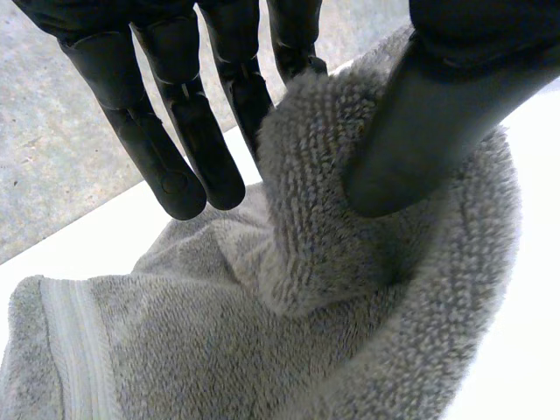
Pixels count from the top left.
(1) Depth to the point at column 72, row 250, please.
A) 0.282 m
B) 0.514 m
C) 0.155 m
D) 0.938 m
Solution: B
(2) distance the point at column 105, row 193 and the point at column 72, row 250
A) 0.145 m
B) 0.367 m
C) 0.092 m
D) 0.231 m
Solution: A
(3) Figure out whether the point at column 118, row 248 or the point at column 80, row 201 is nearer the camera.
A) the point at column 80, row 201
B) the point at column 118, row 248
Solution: B
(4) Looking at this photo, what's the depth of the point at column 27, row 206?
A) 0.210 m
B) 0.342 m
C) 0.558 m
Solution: C
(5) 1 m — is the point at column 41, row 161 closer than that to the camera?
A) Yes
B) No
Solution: A
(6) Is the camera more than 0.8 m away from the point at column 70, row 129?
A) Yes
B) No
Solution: B
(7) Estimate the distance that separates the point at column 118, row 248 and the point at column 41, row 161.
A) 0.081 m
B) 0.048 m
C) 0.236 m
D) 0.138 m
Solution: C
